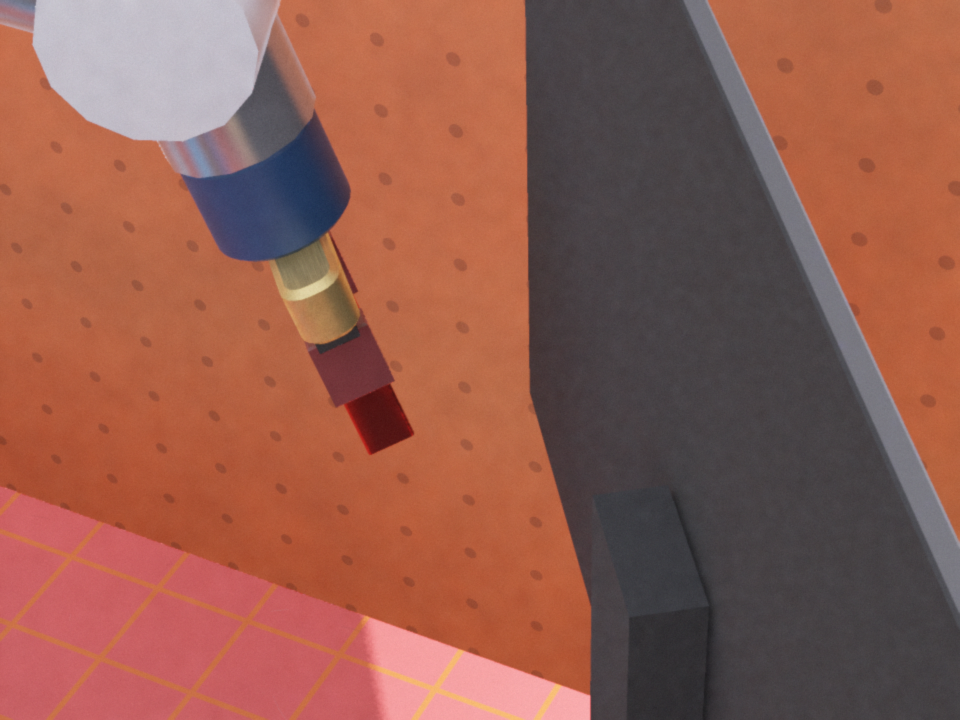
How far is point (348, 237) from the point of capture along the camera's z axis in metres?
1.233

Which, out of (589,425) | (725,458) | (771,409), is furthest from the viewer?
(589,425)

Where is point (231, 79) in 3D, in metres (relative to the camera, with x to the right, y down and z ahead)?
(-0.093, -0.105, 0.883)

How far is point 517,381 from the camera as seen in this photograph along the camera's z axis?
123.9cm

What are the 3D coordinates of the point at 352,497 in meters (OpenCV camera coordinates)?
(-0.074, 0.079, 1.360)

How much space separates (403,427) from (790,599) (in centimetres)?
41.0

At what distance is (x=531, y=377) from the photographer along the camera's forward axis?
1.065 m

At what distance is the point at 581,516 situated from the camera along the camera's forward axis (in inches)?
38.11

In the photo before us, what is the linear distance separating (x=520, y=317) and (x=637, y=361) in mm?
414

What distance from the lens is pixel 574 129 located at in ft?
2.839

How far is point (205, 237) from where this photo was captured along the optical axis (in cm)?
128.4

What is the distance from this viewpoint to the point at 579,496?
967mm

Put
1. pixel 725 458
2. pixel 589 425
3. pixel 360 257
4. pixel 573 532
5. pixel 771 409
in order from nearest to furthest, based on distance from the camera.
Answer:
pixel 771 409, pixel 725 458, pixel 589 425, pixel 573 532, pixel 360 257

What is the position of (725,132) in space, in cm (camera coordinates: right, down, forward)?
(6.5, -6.1, 62.7)

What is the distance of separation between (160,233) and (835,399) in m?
0.796

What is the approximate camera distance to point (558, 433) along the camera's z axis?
100.3 cm

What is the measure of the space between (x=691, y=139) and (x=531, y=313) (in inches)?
14.69

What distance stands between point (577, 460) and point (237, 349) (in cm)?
41.1

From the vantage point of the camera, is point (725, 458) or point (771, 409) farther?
point (725, 458)

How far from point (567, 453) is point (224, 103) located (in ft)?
0.697

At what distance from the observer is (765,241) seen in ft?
1.964

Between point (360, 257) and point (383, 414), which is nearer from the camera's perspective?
point (383, 414)
